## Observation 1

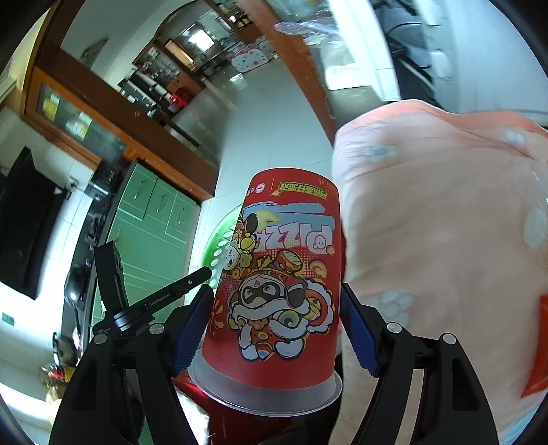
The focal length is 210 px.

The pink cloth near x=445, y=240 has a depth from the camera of 153mm.
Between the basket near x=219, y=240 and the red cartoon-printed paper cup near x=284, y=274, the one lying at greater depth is the basket.
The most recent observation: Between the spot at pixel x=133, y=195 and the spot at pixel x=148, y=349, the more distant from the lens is the spot at pixel x=133, y=195.
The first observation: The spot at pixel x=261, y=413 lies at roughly 64mm from the camera.
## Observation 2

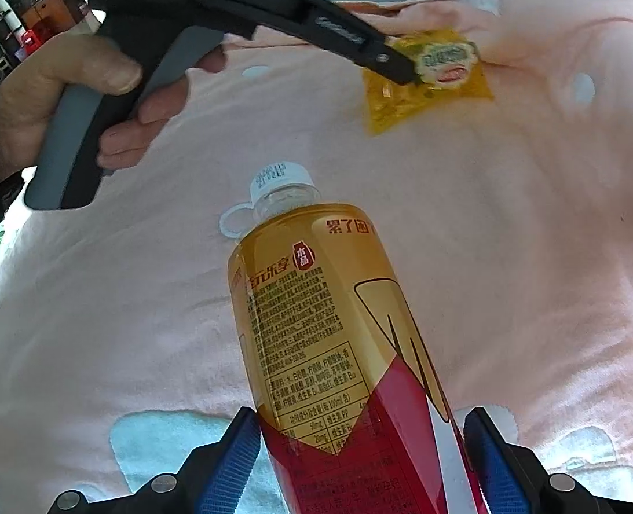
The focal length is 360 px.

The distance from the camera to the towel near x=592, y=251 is 163mm.
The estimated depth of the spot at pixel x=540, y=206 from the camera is 180mm.
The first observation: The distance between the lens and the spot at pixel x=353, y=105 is 297mm.
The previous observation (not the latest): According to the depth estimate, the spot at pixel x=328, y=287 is 94mm from the camera.
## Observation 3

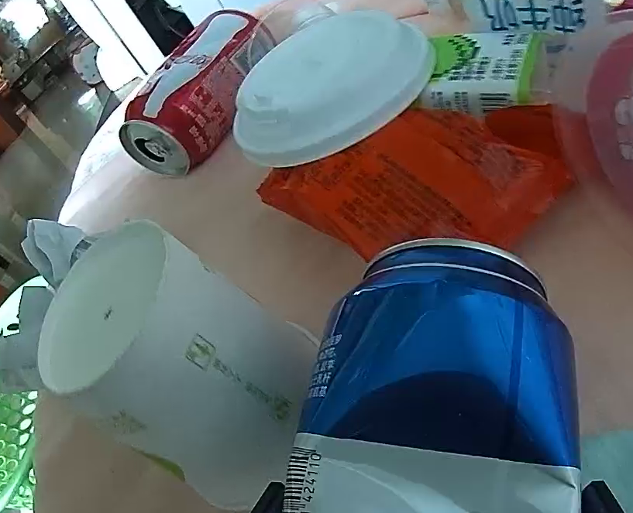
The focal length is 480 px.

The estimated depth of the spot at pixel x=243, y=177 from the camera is 264mm.
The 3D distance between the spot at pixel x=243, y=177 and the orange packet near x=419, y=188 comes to 129mm.
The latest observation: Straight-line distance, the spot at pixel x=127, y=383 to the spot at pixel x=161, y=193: 214mm.
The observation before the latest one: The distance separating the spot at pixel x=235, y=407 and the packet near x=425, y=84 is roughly 223mm.
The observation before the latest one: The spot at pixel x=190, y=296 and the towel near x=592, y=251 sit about 231mm from each other.
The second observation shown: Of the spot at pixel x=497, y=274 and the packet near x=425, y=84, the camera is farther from the packet near x=425, y=84.
